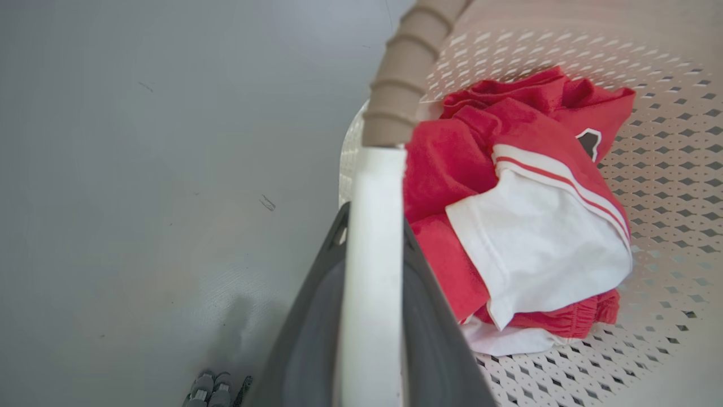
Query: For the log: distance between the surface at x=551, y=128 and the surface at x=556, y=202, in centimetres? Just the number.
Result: 4.5
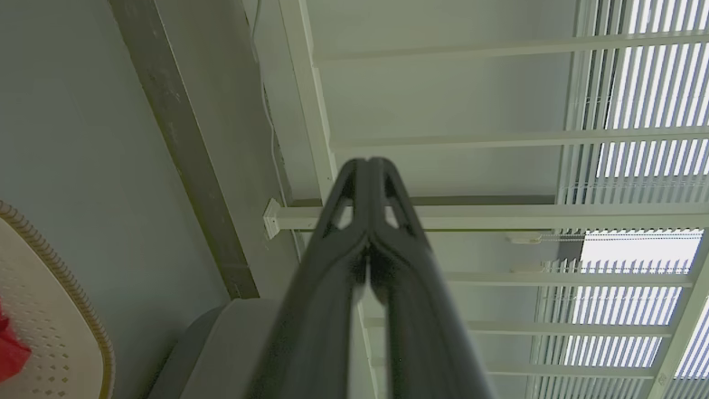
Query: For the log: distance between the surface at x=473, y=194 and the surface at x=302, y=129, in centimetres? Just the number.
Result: 48.9
